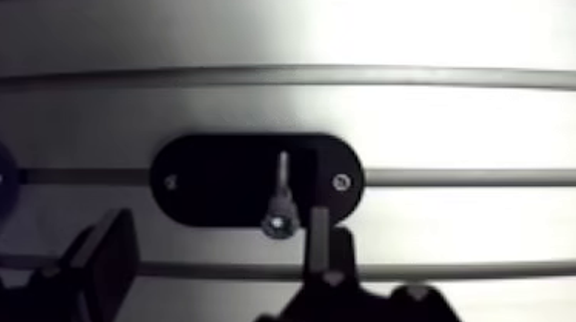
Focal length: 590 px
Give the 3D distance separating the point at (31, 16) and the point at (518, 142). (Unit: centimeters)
Roughly 25.8 cm.
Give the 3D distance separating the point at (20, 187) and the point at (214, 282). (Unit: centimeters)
Roughly 12.0 cm.
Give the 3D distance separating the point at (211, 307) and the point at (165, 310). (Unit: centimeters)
Roughly 2.6 cm.
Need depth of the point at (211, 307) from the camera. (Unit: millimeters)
Roughly 306 mm.
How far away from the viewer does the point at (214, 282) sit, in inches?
Roughly 11.9 in.
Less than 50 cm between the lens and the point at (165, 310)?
Yes.
